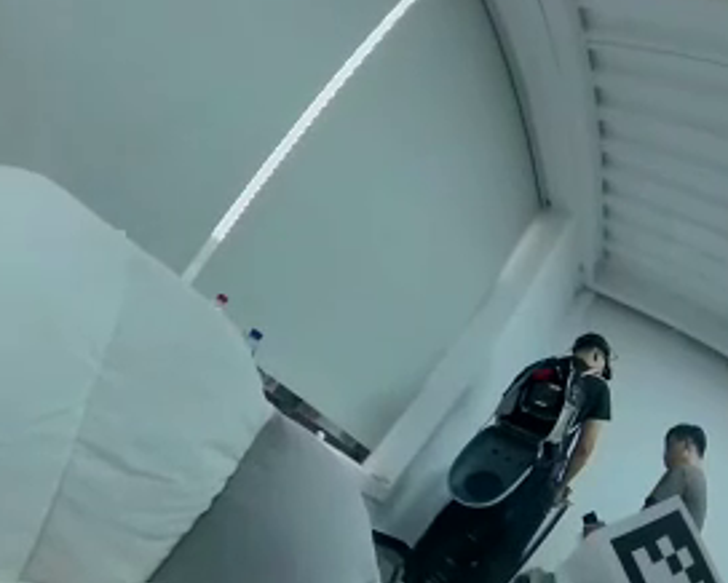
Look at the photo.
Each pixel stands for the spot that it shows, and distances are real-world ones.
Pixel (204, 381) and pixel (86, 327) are 0.136 metres apart.
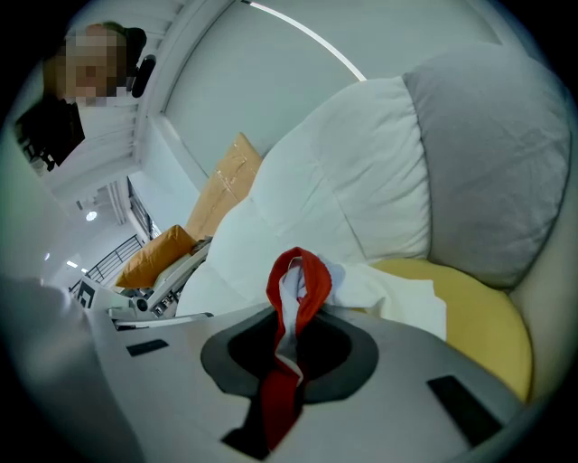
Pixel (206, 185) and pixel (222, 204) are 0.275 metres apart.
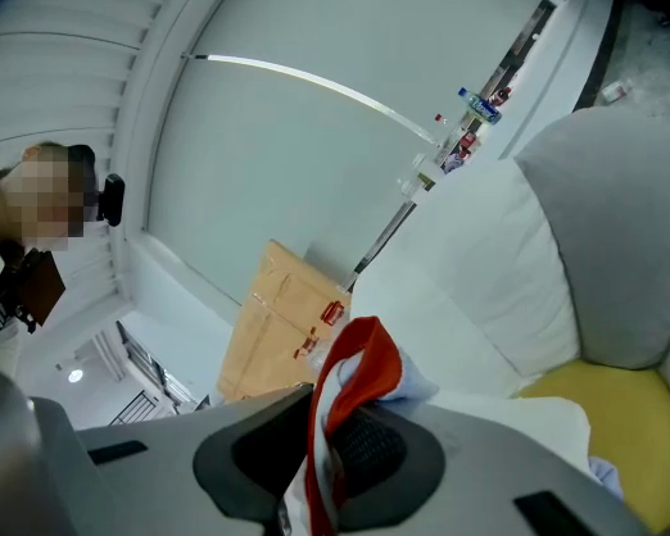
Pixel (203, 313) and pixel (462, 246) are 1.910 metres apart.
